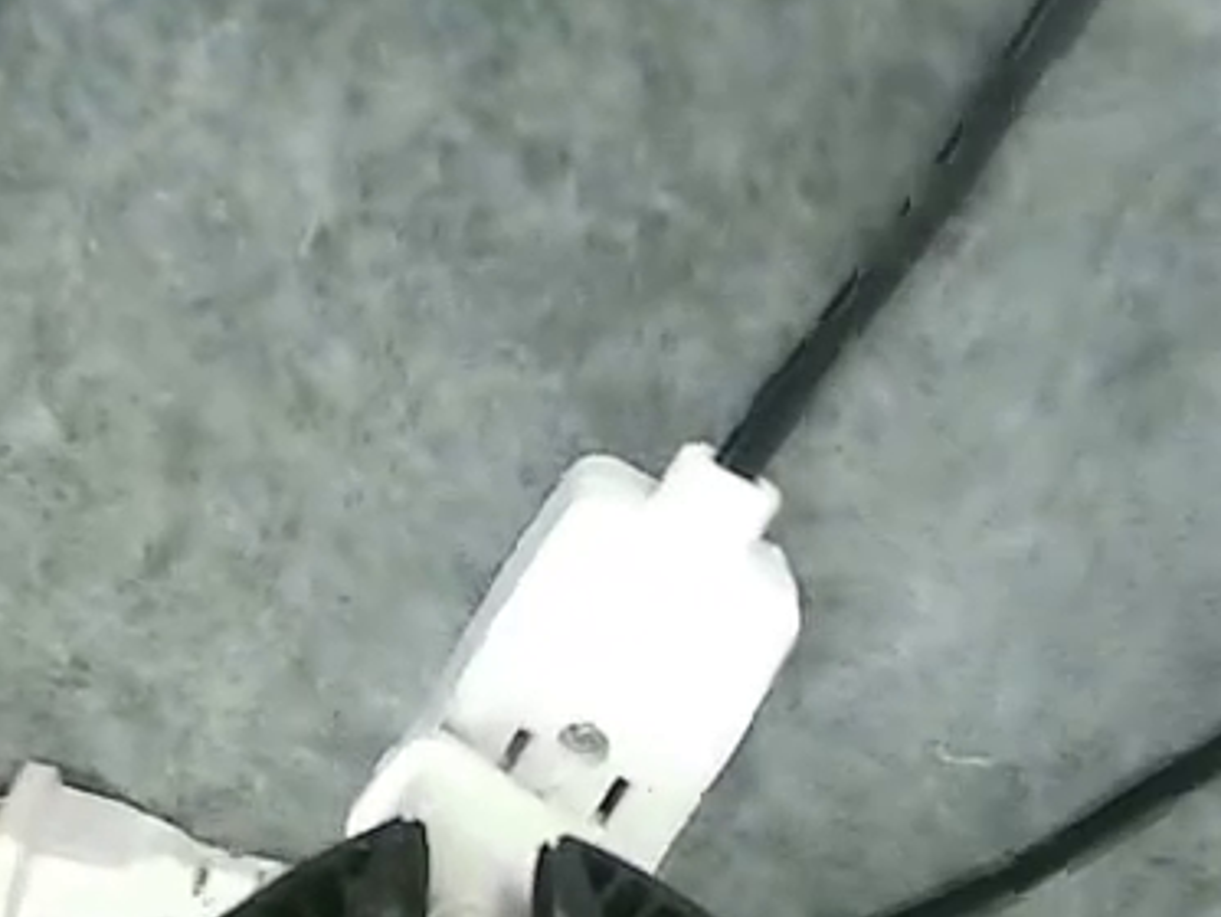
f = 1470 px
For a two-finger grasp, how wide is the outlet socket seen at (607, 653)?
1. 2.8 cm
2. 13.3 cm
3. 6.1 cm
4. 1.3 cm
1. 2.8 cm

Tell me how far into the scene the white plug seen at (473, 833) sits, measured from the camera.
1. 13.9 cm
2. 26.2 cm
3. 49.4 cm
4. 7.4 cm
1. 13.9 cm

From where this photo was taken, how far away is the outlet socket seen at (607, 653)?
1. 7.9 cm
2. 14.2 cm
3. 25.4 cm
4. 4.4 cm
2. 14.2 cm

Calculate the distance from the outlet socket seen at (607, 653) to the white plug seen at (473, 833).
2.1 cm.

